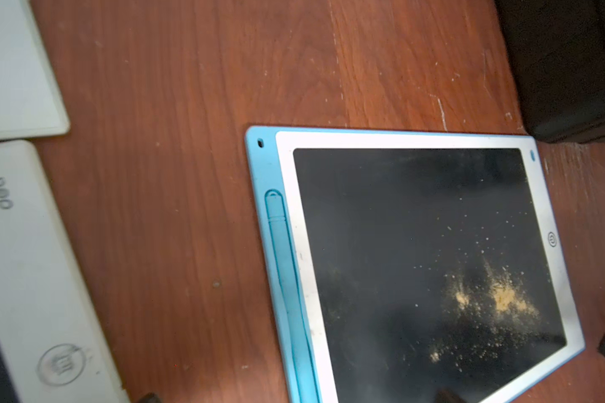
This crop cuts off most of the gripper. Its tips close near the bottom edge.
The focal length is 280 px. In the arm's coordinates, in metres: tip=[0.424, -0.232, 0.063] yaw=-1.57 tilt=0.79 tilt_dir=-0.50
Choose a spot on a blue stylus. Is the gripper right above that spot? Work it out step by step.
Blue stylus: at (291, 313)
Spot straight below the gripper: (258, 371)
Error right in the picture ≈ 0.015 m
Error up in the picture ≈ 0.025 m
Picture right, in the arm's axes = (cos(yaw), sin(yaw)) = (cos(-1.57), sin(-1.57)) = (0.001, -1.000)
Picture up, in the arm's axes = (-sin(yaw), cos(yaw)) = (1.000, 0.001)
Move = error right × picture right + error up × picture up = 0.015 × (0.001, -1.000) + 0.025 × (1.000, 0.001) = (0.025, -0.015) m
Target = tip + move = (0.424, -0.232) + (0.025, -0.015) = (0.449, -0.247) m
Length of the move = √(0.025² + (-0.015)²) = 0.029 m
Lined up (within 0.02 m)? 0.029 ≥ 0.02, so no
